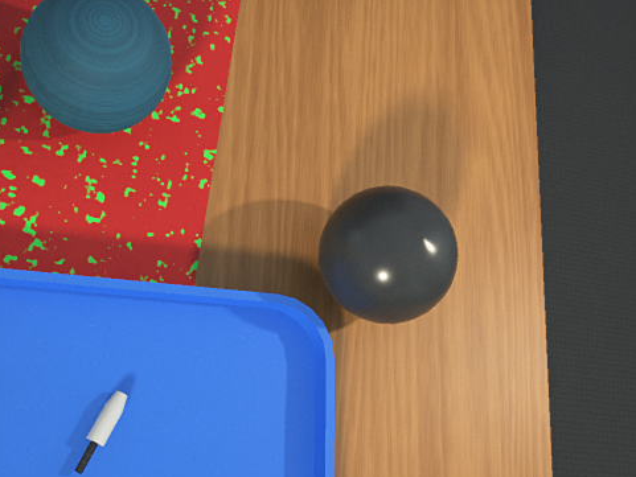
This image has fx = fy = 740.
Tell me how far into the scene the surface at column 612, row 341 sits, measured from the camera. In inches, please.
47.2

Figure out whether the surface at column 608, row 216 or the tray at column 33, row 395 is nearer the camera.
tray at column 33, row 395

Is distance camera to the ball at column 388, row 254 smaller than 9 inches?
No

